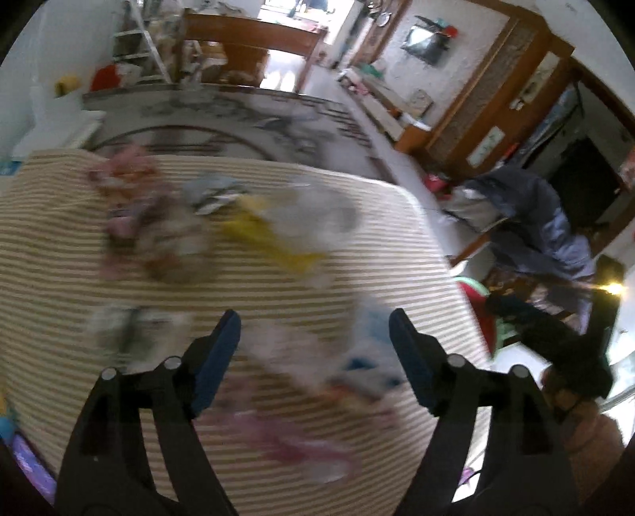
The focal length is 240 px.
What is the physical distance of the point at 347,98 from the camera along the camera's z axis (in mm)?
2910

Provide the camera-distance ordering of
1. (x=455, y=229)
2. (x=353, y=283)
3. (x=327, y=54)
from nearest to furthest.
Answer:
(x=353, y=283)
(x=455, y=229)
(x=327, y=54)

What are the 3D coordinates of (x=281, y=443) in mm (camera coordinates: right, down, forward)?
(-31, 178, 169)

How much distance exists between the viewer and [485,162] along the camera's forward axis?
177.8cm

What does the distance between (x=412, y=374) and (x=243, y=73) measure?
74.8cm

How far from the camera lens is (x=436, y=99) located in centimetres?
215.4

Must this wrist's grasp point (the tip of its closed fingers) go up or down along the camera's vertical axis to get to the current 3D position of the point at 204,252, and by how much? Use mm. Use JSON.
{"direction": "up", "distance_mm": 31}

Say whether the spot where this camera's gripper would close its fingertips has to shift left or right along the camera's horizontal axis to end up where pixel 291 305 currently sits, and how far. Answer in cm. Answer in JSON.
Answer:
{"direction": "left", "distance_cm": 2.6}

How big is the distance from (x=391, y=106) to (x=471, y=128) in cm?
99.4

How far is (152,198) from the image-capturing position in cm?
19.9

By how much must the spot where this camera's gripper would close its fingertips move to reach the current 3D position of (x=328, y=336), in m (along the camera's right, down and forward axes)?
(0.013, 0.059, 0.118)

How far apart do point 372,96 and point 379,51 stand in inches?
47.33

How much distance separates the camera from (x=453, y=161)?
6.944 ft

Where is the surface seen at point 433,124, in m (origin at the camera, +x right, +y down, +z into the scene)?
(1.319, -1.394, 2.256)

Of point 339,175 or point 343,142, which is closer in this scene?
point 339,175

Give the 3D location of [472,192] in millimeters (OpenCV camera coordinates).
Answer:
(497, -177, 645)

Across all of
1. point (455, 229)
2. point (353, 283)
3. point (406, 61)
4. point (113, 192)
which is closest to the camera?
point (113, 192)

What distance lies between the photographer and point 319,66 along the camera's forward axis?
3.67 meters

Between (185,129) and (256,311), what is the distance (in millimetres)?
347

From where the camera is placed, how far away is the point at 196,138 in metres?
0.35

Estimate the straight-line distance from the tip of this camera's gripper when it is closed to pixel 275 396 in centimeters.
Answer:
12.6

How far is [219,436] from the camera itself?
0.15 metres

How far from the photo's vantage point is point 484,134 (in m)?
1.75

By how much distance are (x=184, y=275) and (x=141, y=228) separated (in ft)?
0.21

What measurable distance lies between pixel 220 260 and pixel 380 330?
0.18 m

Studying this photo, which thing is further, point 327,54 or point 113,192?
point 327,54

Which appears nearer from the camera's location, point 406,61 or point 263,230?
point 263,230
